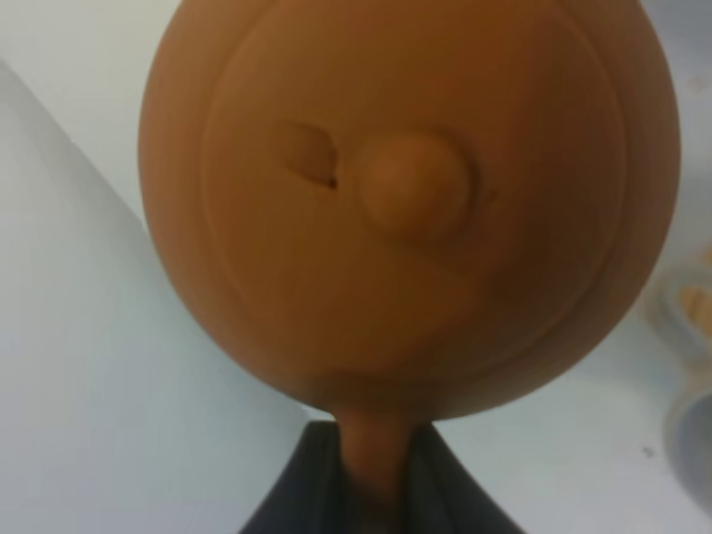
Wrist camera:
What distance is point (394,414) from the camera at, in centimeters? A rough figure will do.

10 centimeters

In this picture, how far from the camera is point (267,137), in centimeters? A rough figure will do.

9 centimeters

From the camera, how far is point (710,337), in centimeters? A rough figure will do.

19 centimeters

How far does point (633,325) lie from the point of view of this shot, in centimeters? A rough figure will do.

21 centimeters

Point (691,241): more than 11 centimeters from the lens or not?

Yes

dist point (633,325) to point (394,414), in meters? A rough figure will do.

0.14 meters

